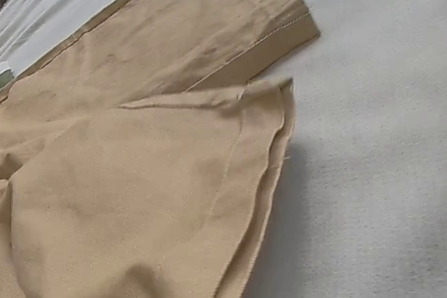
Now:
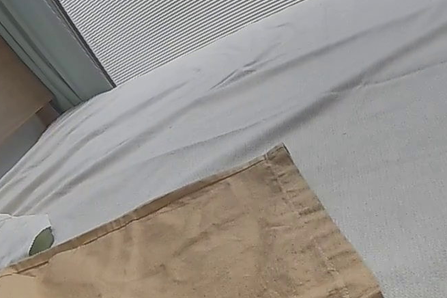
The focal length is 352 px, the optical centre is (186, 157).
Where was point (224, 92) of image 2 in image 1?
out of view
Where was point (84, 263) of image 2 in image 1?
[41, 80]
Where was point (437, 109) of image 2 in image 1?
out of view
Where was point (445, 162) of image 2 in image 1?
out of view
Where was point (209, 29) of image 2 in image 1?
out of view
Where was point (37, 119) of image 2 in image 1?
out of view
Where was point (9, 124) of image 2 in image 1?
out of view
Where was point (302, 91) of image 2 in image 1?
out of view
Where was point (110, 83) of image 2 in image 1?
out of view
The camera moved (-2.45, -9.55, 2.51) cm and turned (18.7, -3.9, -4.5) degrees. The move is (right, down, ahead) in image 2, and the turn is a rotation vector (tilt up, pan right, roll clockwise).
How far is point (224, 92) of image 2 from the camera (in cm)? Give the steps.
Match in image 1: out of view, so can't triangulate
Depth by eye ≈ 61.2 cm
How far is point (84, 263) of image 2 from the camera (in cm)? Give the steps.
Match in image 1: (41, 80)
Lens distortion: too large to triangulate
Depth by eye ≈ 40.3 cm
